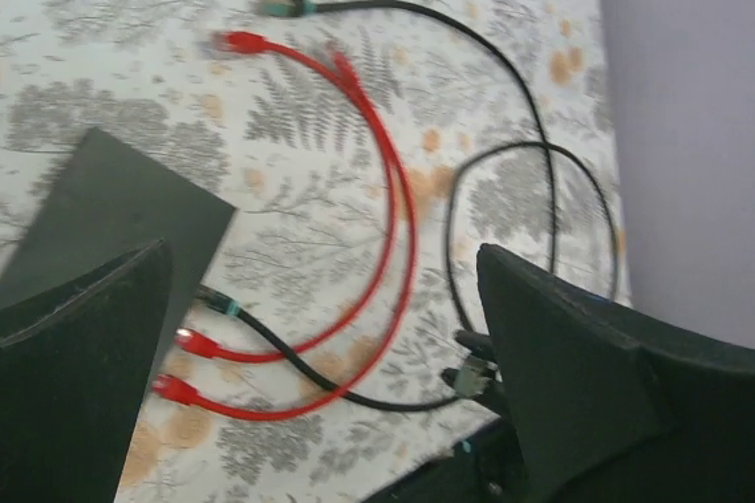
<question>Along the approach vector, what's the offset from the TCP to the red plug at 171,388 in centimeters?</question>
<answer>2.8</answer>
<question>You're trying to reach the red plug at 171,388. Move left or right?</question>
<answer>left</answer>
